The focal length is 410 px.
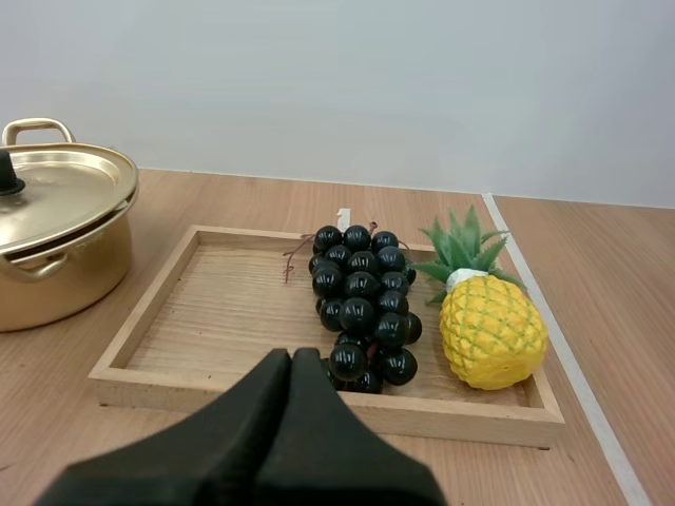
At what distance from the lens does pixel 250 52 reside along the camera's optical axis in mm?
402

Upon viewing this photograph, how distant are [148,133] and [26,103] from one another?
132 millimetres

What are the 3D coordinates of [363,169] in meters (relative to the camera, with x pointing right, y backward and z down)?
(0.027, -0.471, -0.101)

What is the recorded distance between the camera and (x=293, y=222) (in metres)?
0.41

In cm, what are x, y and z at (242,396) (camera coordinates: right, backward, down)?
(-2.0, -8.2, 2.8)

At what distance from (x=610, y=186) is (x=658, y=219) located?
6.2 centimetres

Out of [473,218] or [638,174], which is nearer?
[473,218]

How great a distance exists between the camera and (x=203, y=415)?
73 mm

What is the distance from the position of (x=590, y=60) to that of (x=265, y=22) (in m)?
0.31

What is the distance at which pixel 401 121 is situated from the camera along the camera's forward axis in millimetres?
436

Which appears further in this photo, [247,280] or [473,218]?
[247,280]

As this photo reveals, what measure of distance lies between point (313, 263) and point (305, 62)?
22.0 cm

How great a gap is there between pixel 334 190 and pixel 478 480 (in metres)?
0.33

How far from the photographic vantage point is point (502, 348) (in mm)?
215

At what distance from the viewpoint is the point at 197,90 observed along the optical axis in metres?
0.43

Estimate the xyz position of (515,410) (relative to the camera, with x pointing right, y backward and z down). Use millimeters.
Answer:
(95, -221, 84)

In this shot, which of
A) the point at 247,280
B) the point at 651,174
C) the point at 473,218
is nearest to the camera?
the point at 473,218

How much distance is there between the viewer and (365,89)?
1.369 feet

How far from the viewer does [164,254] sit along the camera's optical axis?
1.160ft

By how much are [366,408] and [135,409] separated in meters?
0.13

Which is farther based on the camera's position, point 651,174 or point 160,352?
point 651,174

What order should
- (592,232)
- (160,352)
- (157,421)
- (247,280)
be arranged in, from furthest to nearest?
(592,232)
(247,280)
(160,352)
(157,421)

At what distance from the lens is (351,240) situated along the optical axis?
30.3 cm
